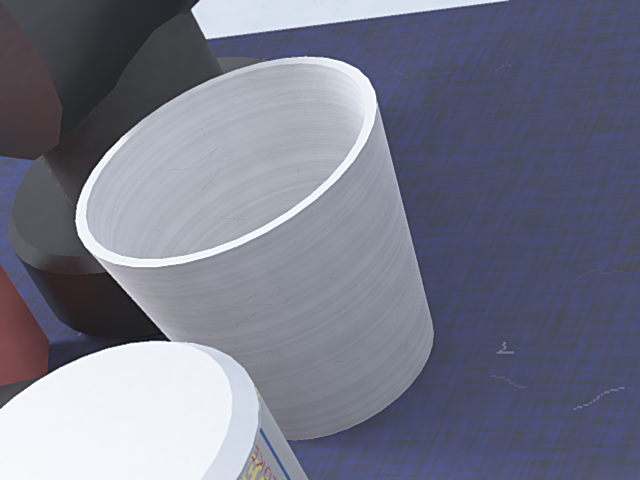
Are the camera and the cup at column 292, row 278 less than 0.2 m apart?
no

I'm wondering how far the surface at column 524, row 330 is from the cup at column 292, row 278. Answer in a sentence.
The direct distance between the cup at column 292, row 278 and the surface at column 524, row 330 works out to 0.079 m.

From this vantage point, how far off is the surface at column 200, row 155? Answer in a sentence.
In camera coordinates, the surface at column 200, row 155 has a depth of 0.584 m.

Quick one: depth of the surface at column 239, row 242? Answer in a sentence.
The z-distance from the camera to the surface at column 239, row 242 is 0.507 m.

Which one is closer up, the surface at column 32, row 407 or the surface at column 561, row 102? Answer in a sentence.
Of the surface at column 32, row 407 and the surface at column 561, row 102, the one in front from the camera's view is the surface at column 32, row 407.

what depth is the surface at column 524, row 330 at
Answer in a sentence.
The distance between the camera and the surface at column 524, row 330 comes out to 0.562 m.

